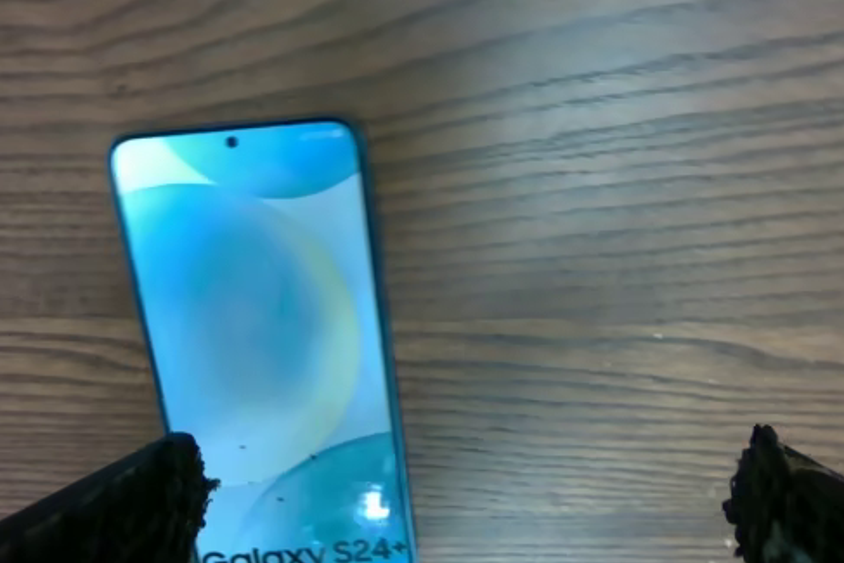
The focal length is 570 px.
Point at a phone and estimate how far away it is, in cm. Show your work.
Location: (245, 212)
Endpoints: (155, 370), (389, 339)
Apparent span = sqrt((389 - 155)^2 + (370 - 339)^2) = 236 px
Physical span: about 7.4 cm
Depth = focal length * physical span / apparent span = 570 * 7.4 / 236 = 17.9 cm
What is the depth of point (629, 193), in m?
0.18
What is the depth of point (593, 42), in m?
0.17
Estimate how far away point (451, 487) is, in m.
0.20
